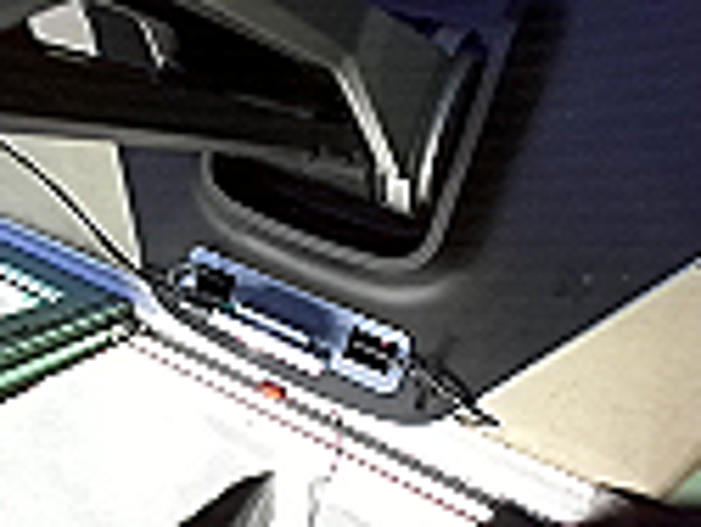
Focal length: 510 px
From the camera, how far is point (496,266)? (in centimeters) 37.2
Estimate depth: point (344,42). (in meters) 0.219
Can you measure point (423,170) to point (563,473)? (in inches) 24.8
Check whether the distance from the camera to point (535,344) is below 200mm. nope
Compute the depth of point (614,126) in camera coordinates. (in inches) 12.9
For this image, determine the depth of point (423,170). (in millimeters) 312
